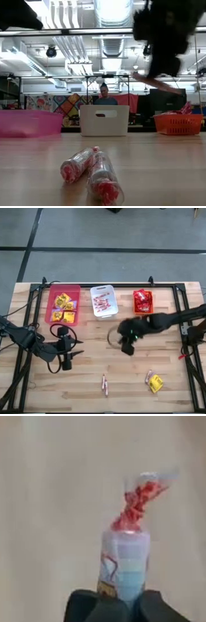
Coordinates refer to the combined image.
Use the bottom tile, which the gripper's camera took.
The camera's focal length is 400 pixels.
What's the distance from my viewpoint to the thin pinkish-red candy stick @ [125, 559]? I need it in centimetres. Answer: 9.9 centimetres
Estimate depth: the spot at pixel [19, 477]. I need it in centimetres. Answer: 24.9 centimetres
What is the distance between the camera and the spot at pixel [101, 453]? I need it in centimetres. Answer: 24.0 centimetres
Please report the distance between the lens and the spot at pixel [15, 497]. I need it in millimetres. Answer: 247 millimetres
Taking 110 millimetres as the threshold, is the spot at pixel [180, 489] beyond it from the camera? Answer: yes
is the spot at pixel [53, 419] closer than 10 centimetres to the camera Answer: no
